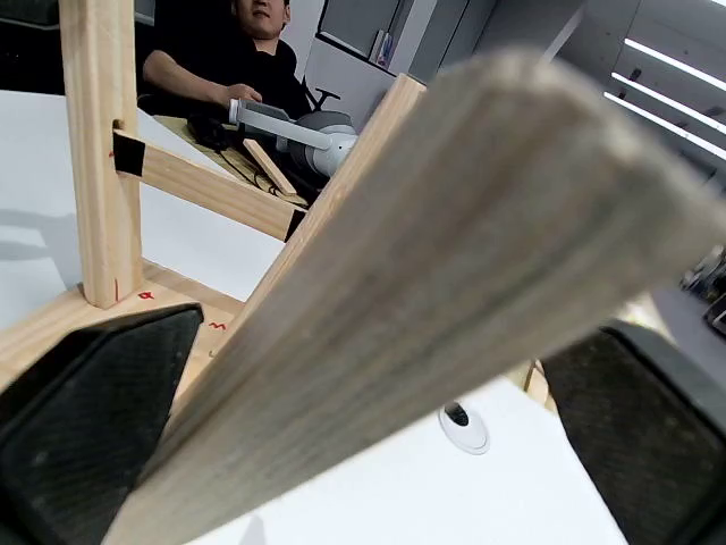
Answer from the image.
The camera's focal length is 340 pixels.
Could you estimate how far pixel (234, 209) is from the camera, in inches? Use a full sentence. From the viewpoint of this photo, pixel (234, 209) is 8.7 in away.
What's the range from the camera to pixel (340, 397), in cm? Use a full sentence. The distance between the lens and pixel (340, 397) is 6.1 cm.
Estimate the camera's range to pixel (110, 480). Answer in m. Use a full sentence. The range from the camera to pixel (110, 480) is 0.064 m.
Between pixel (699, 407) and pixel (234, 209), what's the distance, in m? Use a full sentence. The segment joining pixel (699, 407) and pixel (234, 209) has a length of 0.228 m.
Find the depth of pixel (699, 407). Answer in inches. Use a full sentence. The estimated depth of pixel (699, 407) from the camera is 1.9 in.
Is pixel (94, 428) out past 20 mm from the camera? Yes
